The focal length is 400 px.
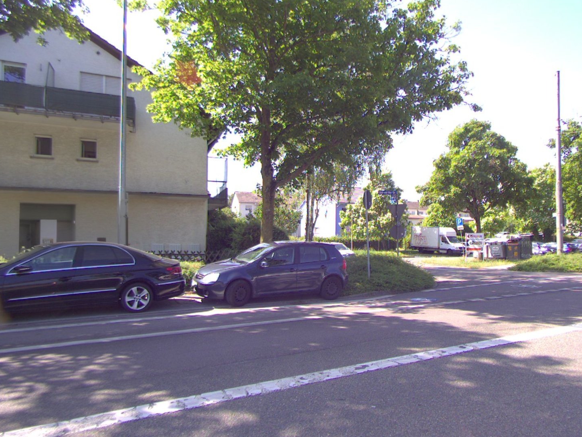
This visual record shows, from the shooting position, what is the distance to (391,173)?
48197 millimetres

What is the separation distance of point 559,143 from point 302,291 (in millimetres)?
21814

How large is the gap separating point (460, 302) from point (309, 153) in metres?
6.65

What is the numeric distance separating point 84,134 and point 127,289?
1122 centimetres

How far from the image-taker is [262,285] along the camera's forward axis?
979 cm

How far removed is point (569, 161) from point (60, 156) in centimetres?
2520

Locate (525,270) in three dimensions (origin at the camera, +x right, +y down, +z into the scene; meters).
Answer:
(11.07, 2.33, 18.04)

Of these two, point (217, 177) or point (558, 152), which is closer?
point (217, 177)

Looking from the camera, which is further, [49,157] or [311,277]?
[49,157]

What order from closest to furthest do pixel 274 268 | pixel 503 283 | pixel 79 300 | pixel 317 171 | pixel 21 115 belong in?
pixel 79 300, pixel 274 268, pixel 503 283, pixel 21 115, pixel 317 171

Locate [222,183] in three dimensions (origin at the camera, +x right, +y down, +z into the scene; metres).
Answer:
(-3.38, -1.66, 20.05)

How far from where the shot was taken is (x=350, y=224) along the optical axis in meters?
45.7

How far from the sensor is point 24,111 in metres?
15.7

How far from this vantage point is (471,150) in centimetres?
2575

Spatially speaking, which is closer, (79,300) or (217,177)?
(79,300)

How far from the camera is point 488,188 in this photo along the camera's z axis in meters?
30.4

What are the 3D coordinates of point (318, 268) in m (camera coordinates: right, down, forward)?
(0.74, 1.28, 10.44)

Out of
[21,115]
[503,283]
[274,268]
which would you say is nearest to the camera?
[274,268]

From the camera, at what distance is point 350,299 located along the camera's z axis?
982cm

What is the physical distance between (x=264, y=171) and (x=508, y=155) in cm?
2027

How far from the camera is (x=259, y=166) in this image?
13.4m

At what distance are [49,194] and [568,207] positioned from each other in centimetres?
3646

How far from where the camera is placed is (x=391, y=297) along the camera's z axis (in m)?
10.1
